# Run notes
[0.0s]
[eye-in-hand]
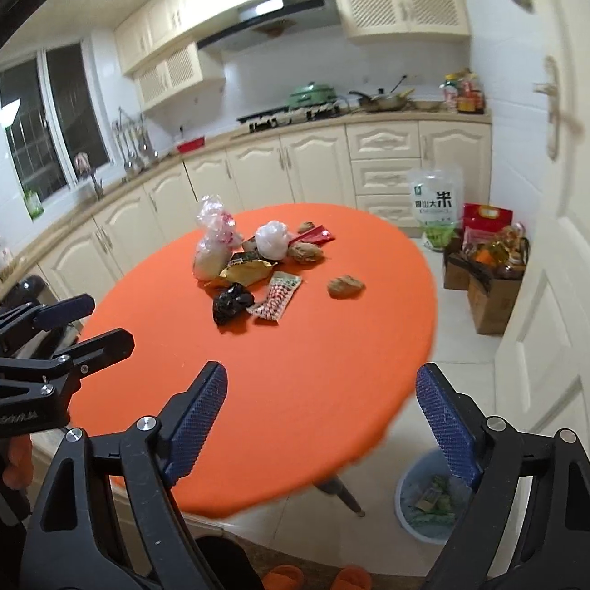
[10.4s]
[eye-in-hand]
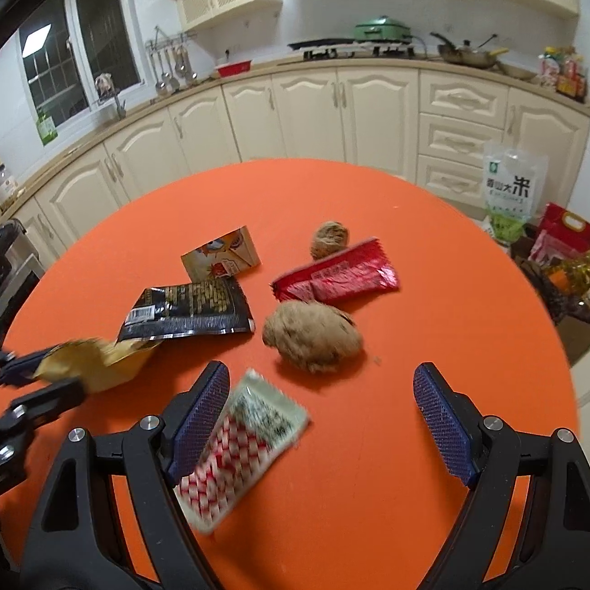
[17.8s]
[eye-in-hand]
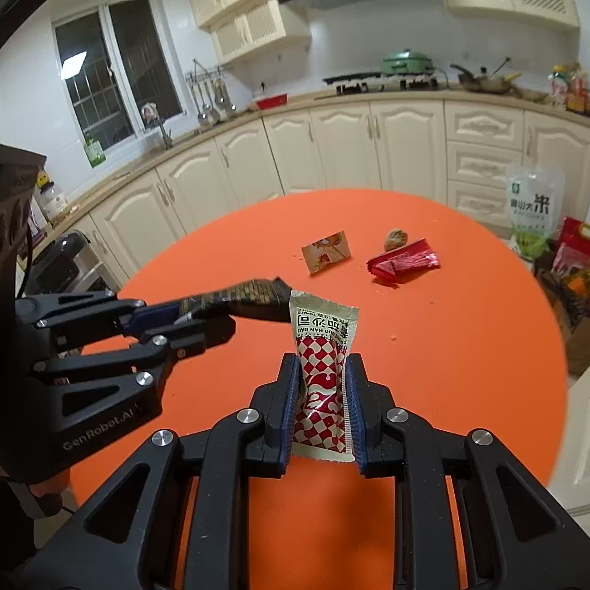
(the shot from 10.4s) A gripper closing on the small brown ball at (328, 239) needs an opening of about 1.0 inches.
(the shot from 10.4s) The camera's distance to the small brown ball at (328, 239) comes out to 6.9 inches.
